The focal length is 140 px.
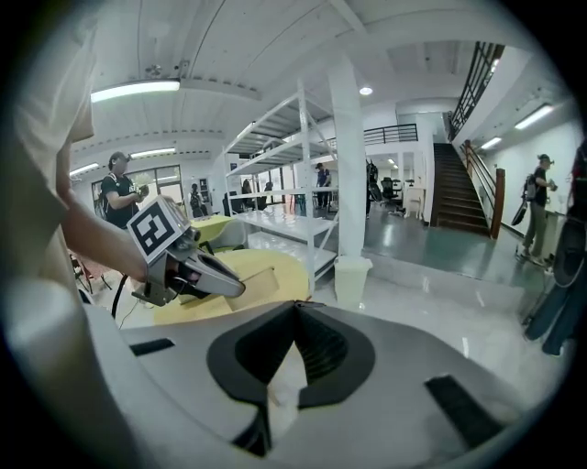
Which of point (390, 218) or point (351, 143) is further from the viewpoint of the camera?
point (390, 218)

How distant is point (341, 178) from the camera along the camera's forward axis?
131.9 cm

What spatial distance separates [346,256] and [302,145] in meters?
1.055

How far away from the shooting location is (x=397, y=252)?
1383 millimetres

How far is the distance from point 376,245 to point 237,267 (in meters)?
1.678

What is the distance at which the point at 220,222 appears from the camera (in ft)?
4.687

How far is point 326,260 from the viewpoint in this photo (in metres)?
1.632

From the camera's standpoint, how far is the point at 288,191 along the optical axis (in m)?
1.275

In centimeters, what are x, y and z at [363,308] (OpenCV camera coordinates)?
(63.2, 71.0, 108.5)

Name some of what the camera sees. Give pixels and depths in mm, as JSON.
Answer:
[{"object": "container", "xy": [255, 287], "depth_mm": 226}, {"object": "white bin", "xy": [353, 278], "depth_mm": 1082}]

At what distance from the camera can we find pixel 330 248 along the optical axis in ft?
6.307

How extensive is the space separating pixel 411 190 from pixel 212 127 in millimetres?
5225

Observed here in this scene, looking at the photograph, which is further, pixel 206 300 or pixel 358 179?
pixel 358 179

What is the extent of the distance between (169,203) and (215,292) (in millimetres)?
144

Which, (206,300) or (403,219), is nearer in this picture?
(206,300)

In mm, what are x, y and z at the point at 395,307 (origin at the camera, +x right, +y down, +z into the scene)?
(935, 710, 1008)

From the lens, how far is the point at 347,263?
3.673ft

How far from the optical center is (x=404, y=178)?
190.95 inches
